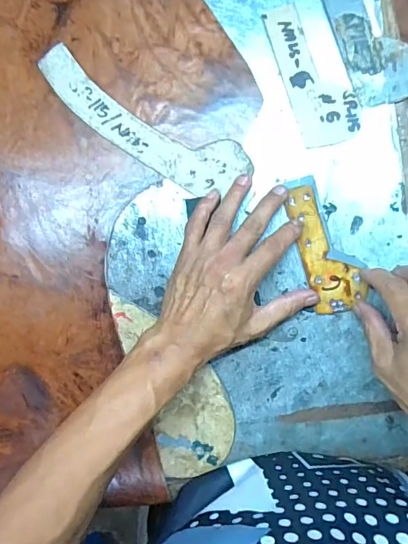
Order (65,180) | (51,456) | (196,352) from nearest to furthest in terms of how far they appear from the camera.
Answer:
1. (51,456)
2. (196,352)
3. (65,180)

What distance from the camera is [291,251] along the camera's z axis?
0.40 meters

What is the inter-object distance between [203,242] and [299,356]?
14.0 cm

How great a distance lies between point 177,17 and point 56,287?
0.27 m

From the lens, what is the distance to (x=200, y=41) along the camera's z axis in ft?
1.25

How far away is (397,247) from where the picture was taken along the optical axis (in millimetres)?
387

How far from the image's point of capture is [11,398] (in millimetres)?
426

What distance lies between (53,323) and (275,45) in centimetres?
32.3

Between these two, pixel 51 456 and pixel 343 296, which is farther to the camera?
pixel 343 296

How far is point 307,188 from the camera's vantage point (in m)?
0.39

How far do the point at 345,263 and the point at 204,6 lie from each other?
0.26 metres

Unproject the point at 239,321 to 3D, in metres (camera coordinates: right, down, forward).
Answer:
(0.030, 0.041, 0.363)

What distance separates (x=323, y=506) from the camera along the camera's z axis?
29.6 centimetres

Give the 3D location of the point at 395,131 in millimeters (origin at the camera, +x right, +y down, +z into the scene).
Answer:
(168, -123, 381)

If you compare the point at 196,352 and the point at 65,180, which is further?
the point at 65,180

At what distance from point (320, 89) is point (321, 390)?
27.1cm

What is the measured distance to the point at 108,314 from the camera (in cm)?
41.3

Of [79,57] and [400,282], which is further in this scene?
[79,57]

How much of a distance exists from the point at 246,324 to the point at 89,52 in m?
0.28

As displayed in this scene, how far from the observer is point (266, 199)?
0.38m

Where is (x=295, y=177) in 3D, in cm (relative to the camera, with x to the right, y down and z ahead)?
(8.2, -8.5, 39.1)

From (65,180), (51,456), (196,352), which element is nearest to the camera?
(51,456)

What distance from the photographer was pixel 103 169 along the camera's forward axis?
399mm
